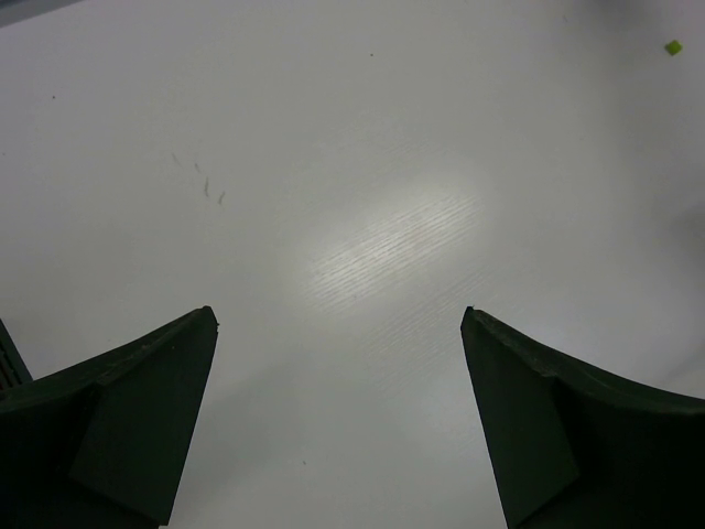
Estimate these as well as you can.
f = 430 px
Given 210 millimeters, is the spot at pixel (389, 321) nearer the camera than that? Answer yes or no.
No.
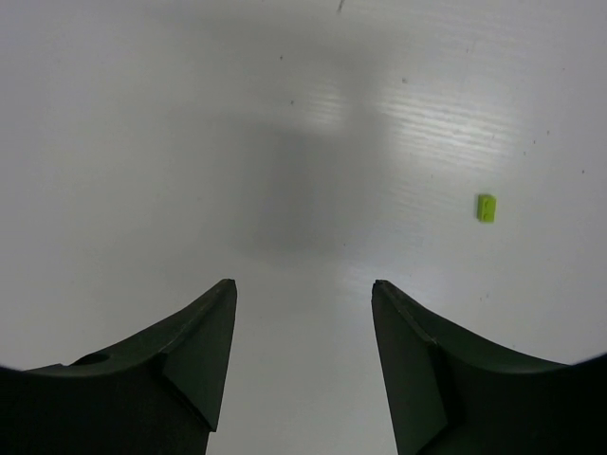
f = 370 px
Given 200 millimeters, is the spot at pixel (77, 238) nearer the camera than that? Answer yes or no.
No.
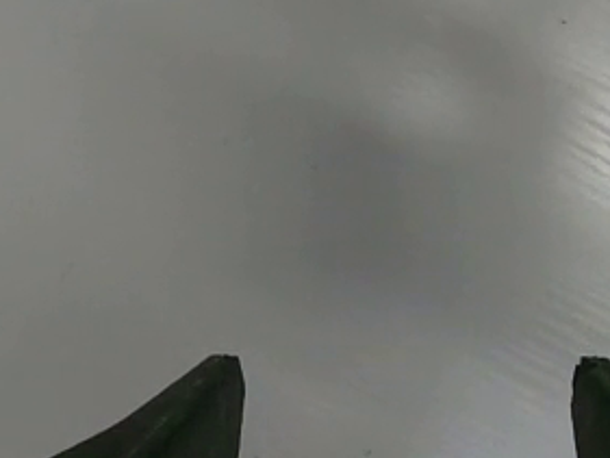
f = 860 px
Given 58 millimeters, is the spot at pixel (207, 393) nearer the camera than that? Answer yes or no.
No.
